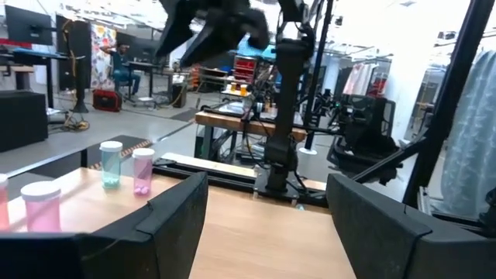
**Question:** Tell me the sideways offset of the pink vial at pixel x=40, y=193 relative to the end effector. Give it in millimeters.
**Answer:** Left 187 mm.

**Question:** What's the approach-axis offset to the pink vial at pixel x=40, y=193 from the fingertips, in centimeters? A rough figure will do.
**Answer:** 8 cm.

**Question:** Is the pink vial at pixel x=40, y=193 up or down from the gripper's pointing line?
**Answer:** Down.

